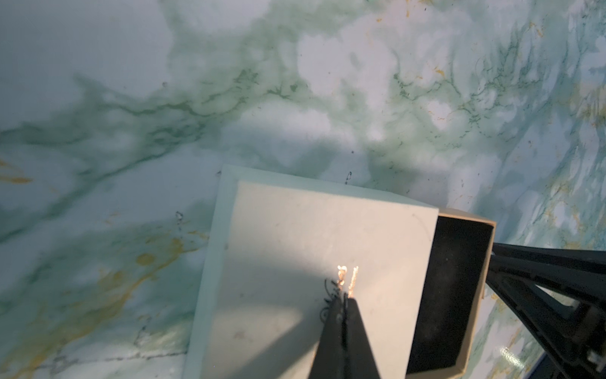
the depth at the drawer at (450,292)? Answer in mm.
Approximately 136 millimeters.

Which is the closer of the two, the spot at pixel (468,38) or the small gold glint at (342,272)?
The small gold glint at (342,272).

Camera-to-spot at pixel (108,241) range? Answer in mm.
Approximately 97 millimeters.

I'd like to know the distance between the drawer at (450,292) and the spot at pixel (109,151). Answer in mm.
Approximately 166 millimeters.

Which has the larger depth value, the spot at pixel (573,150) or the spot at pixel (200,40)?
The spot at pixel (573,150).

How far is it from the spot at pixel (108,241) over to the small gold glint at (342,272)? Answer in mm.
Approximately 82 millimeters.

